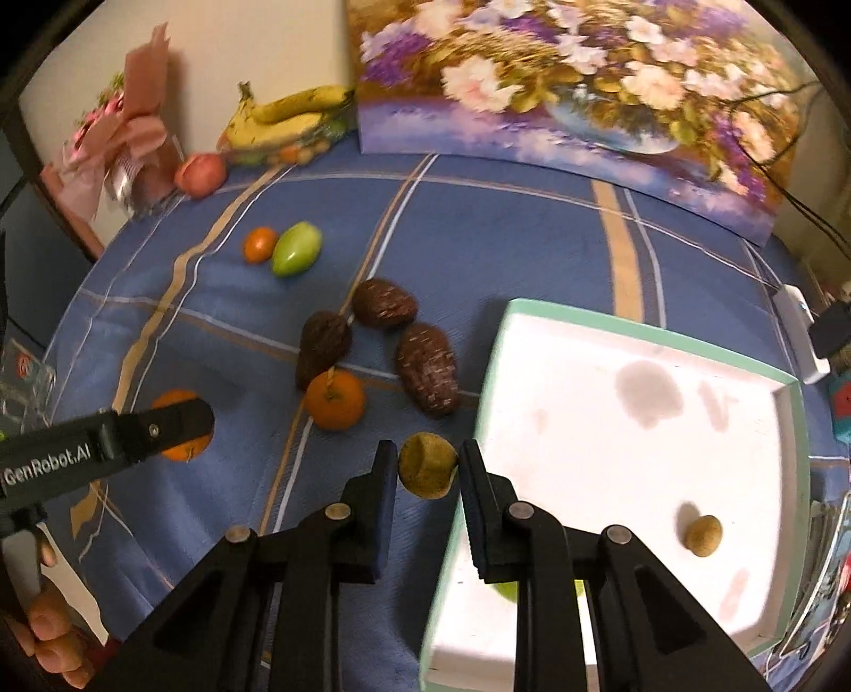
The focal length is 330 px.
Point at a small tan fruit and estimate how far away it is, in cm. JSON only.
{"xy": [426, 460], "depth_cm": 11.7}
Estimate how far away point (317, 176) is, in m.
0.338
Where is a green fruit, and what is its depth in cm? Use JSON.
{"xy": [297, 248], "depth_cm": 23.9}
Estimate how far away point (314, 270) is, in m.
0.258
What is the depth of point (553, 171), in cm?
30.8
